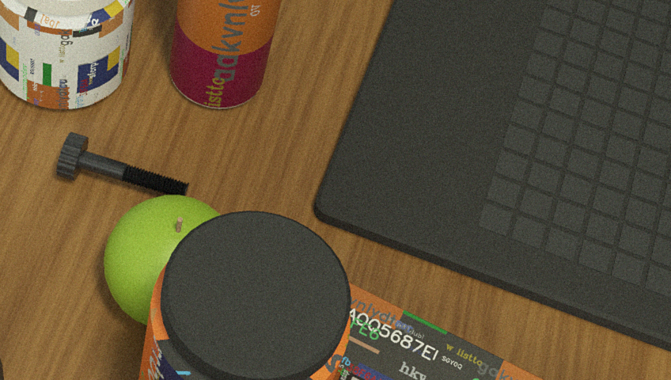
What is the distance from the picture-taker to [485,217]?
759 millimetres

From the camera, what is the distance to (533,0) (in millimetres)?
853

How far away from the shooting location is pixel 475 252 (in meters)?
0.75

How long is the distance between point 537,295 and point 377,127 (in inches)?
5.03

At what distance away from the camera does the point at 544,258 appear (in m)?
0.75

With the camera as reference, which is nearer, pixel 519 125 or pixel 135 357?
pixel 135 357

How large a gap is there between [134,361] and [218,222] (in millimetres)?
152

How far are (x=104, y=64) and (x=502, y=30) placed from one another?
242 millimetres

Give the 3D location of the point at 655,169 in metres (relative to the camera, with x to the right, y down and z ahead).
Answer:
(0.181, -0.012, 0.798)

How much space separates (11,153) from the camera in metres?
0.74

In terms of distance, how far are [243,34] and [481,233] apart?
0.17m

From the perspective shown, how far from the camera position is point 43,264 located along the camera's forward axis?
2.328 feet

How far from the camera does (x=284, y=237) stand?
568 millimetres

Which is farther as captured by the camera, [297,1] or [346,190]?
[297,1]

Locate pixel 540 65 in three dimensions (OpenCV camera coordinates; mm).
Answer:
(120, -73, 824)

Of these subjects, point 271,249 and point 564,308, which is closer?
point 271,249

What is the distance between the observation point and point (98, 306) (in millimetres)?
703
